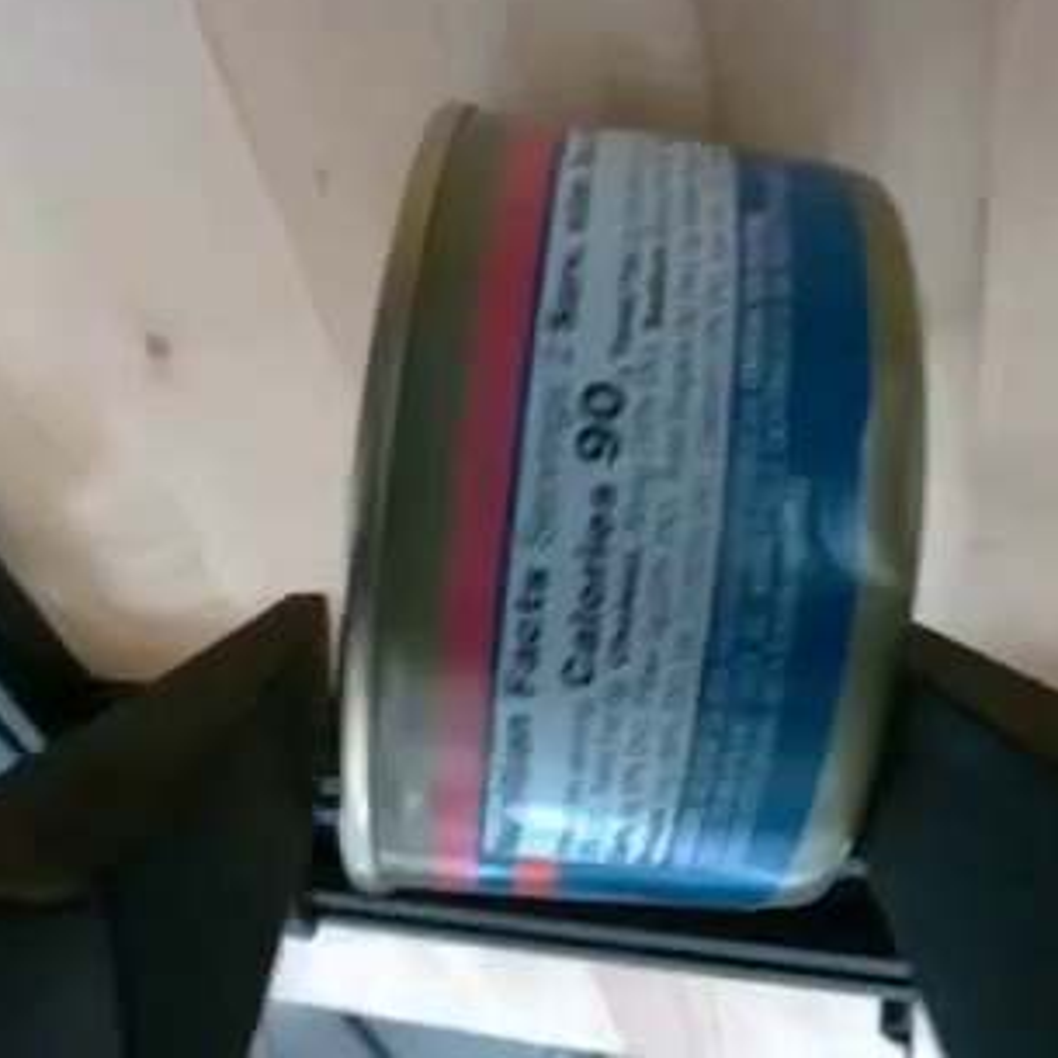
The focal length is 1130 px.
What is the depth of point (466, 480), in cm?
8.4
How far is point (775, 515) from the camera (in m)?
0.084
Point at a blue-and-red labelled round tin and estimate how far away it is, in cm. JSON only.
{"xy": [622, 518], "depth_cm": 8.3}
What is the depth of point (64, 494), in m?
0.223
